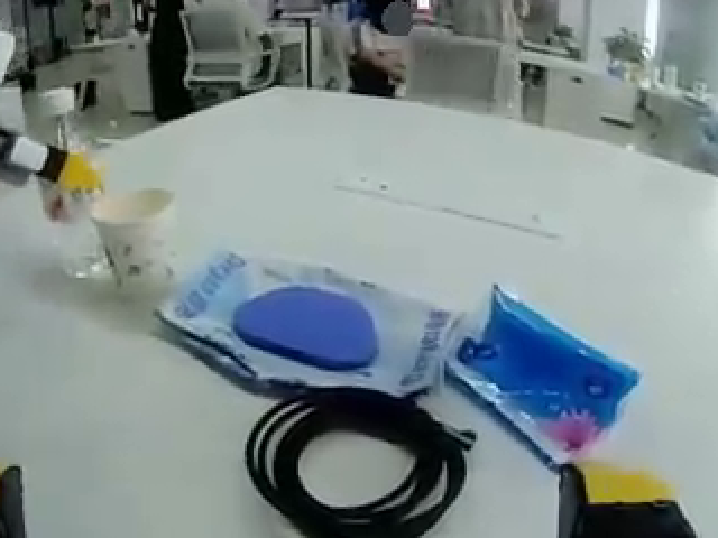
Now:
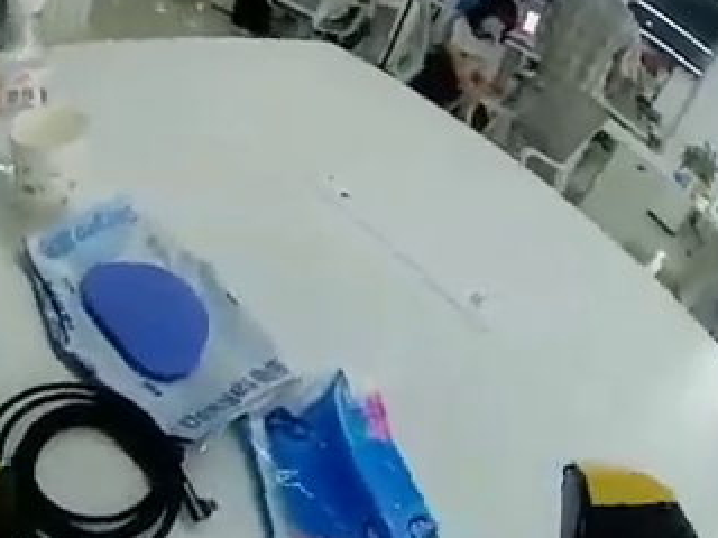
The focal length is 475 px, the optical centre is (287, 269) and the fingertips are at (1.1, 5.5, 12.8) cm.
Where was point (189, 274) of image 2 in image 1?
[318, 283]
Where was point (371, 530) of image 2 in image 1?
[592, 386]
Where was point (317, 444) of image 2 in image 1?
[510, 350]
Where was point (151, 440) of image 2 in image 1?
[391, 410]
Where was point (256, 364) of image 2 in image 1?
[424, 319]
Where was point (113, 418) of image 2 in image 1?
[343, 413]
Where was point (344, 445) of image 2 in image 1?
[534, 335]
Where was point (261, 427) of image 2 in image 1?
[458, 363]
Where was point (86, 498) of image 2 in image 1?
[364, 490]
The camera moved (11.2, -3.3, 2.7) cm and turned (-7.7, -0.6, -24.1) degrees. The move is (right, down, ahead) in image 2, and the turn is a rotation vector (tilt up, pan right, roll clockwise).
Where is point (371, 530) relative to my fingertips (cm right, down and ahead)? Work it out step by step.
Match in image 1: (592, 386)
Lens distortion: too large to triangulate
Estimated depth: about 23.7 cm
Right of the camera: about 4.7 cm
Down from the camera: about 14.8 cm
Offset = (right, down, depth) - fingertips = (4.7, 14.8, 23.7) - (1.1, 5.5, 12.8) = (3.6, 9.3, 10.9) cm
Between the fingers? no
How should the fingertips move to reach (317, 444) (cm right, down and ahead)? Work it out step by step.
Match in image 1: (510, 350)
Lens distortion: too large to triangulate
Estimated depth: about 28.4 cm
Right of the camera: about 1.9 cm
Down from the camera: about 11.1 cm
Offset = (right, down, depth) - fingertips = (1.9, 11.1, 28.4) - (1.1, 5.5, 12.8) = (0.8, 5.6, 15.6) cm
Between the fingers? no
